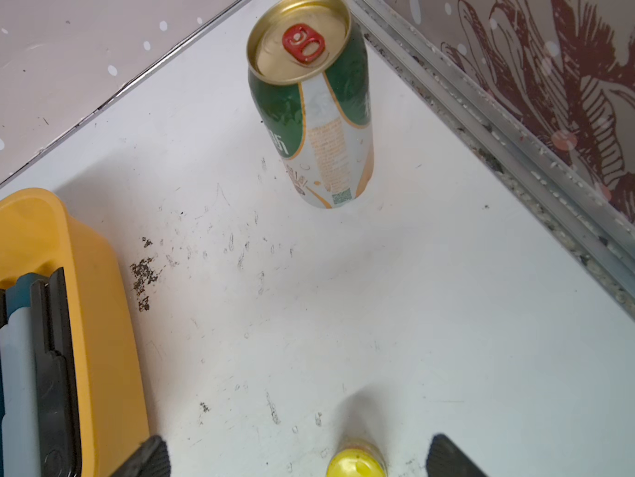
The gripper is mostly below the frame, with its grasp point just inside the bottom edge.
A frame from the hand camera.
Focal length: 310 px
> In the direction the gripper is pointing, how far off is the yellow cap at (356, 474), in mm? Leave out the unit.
42
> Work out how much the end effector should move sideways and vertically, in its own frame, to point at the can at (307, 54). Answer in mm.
right 3 / up 109
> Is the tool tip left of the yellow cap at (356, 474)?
yes
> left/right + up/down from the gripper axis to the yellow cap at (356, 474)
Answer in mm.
right 31 / down 77
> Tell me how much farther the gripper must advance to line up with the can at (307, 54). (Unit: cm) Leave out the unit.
11.7
